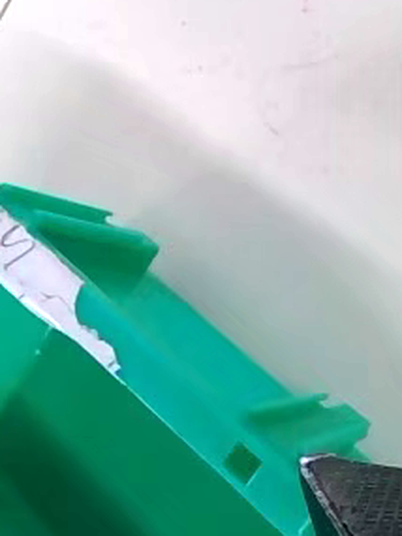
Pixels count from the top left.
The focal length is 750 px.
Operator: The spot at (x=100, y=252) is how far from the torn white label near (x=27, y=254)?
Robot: Around 0.043 m.
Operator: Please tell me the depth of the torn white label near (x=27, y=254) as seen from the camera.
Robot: Roughly 0.203 m.
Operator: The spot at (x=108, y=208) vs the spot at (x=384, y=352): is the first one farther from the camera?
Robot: yes
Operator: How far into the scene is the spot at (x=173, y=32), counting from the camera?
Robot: The spot at (x=173, y=32) sits about 0.272 m away.
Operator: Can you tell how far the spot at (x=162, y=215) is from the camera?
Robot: The camera is 0.263 m from the spot at (x=162, y=215).
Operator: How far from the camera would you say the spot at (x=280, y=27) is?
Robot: About 0.249 m from the camera.
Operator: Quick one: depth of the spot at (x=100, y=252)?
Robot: The camera is 0.244 m from the spot at (x=100, y=252).
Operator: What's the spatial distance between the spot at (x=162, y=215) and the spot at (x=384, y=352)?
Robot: Looks like 0.093 m.
